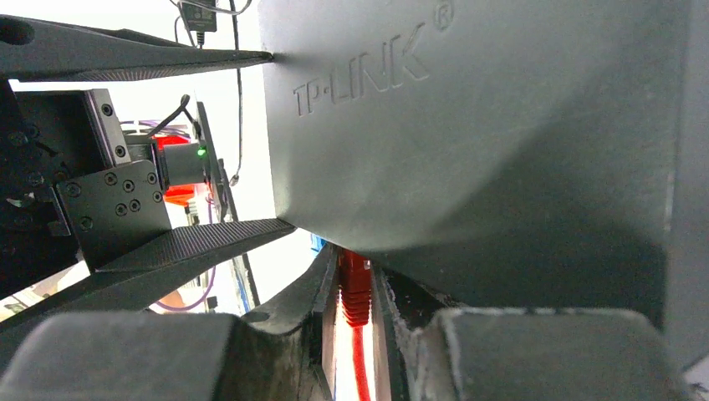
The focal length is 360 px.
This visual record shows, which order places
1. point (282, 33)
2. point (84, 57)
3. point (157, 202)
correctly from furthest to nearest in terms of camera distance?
point (157, 202) > point (282, 33) > point (84, 57)

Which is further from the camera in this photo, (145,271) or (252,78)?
(252,78)

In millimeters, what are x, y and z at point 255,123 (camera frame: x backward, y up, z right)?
(-301, 68, -86)

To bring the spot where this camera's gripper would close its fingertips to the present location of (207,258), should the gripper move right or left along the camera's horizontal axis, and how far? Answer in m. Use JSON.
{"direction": "left", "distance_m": 0.062}

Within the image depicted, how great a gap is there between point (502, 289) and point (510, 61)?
0.138 feet

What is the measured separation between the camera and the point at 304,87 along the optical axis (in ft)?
0.429

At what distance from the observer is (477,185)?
0.070 metres

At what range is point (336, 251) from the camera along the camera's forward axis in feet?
0.422

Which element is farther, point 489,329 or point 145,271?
point 145,271

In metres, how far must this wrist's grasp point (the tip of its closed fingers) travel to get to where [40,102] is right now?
0.148

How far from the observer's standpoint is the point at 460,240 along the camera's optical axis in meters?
0.077

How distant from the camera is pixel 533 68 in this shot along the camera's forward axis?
59 millimetres

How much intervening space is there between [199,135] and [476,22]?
1.981ft

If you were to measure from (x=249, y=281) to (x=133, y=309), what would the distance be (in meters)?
0.325

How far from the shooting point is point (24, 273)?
0.144m

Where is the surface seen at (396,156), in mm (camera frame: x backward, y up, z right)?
(-90, 12, 10)

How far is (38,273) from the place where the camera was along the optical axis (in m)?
0.147

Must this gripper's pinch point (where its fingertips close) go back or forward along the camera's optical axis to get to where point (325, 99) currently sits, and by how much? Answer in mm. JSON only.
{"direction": "back", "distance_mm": 31}

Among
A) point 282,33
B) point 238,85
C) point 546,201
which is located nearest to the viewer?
point 546,201

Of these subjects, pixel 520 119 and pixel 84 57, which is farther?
pixel 84 57

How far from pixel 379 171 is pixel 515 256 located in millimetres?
43

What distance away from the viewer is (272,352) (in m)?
0.046

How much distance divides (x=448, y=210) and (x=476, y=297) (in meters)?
0.019

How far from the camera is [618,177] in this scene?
0.163 feet

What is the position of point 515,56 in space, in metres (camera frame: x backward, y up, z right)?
(-0.060, 0.025, 0.026)

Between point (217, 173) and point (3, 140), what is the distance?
0.412 m

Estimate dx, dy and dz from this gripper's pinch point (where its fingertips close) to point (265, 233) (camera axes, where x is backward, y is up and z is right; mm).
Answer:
(-12, 5, -40)
